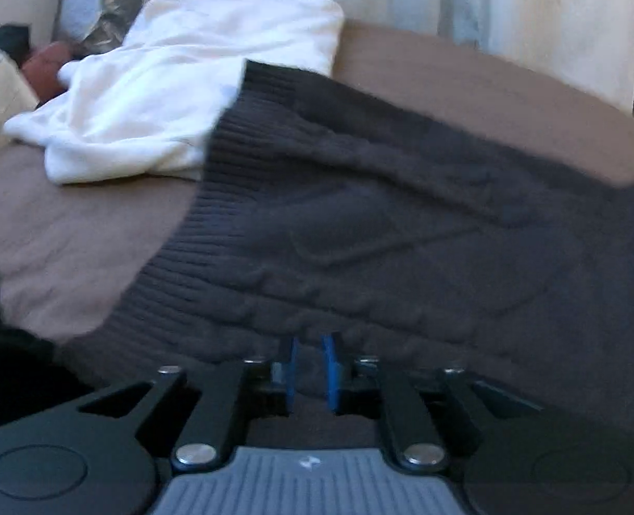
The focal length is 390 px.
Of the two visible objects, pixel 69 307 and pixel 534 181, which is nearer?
pixel 69 307

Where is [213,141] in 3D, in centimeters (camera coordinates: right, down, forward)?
(-8.0, -9.0, 28.8)

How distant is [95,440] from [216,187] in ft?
0.792

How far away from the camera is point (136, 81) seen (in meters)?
0.341

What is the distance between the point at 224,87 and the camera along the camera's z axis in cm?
34.3

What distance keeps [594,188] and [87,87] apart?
1.703 feet

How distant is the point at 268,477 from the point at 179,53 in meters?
0.439

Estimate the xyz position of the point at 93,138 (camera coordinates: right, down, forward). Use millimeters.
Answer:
(-188, -103, 284)

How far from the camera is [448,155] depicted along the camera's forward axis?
12.90 inches

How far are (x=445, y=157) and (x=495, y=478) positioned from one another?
311mm

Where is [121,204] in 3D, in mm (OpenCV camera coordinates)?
(-153, -43, 278)

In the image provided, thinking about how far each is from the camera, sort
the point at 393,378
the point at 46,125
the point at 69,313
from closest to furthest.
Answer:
the point at 393,378
the point at 69,313
the point at 46,125

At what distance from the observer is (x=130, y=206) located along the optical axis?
0.909 feet

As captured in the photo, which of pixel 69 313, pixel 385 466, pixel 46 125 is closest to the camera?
pixel 385 466

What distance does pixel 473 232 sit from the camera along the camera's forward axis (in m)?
0.277

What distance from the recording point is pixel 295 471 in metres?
0.061

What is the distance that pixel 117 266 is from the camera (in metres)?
0.241

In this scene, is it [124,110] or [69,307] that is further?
[124,110]

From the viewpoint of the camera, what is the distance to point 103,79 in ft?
1.086

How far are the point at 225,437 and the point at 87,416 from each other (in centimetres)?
3.1

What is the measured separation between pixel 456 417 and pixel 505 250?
0.224m

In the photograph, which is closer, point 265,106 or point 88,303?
point 88,303

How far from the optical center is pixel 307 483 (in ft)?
0.189
